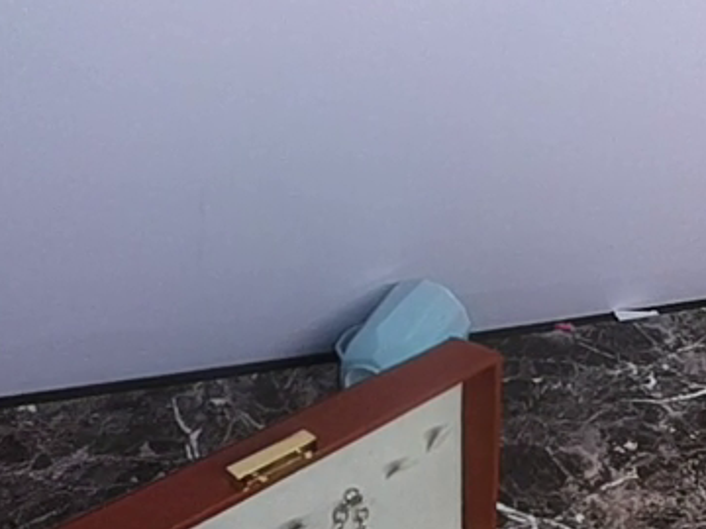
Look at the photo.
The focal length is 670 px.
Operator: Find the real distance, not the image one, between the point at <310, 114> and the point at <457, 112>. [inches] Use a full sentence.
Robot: Taking depth into account, the point at <310, 114> and the point at <457, 112> are 5.0 inches apart.
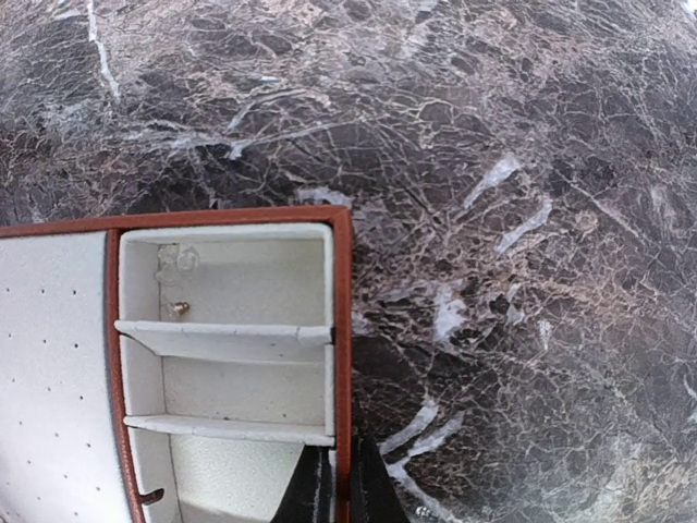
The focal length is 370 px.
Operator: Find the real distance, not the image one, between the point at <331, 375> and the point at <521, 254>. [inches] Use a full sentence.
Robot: Taking depth into account, the point at <331, 375> and the point at <521, 254> are 2.5 inches apart.
